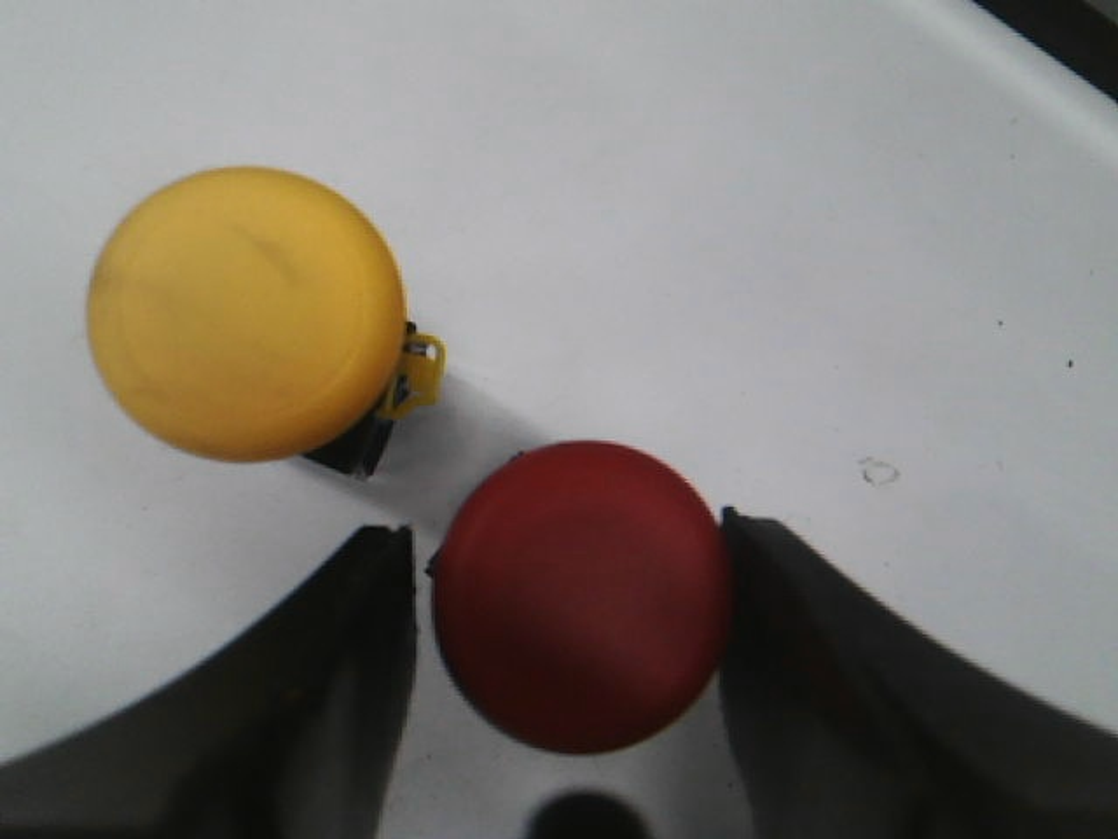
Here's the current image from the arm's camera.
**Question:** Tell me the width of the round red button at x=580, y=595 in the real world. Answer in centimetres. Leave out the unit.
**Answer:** 3.8

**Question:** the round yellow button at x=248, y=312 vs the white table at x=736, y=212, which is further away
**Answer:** white table

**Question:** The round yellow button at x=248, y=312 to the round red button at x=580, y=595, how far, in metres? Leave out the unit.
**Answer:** 0.054

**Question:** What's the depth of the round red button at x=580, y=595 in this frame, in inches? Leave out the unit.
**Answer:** 4.1

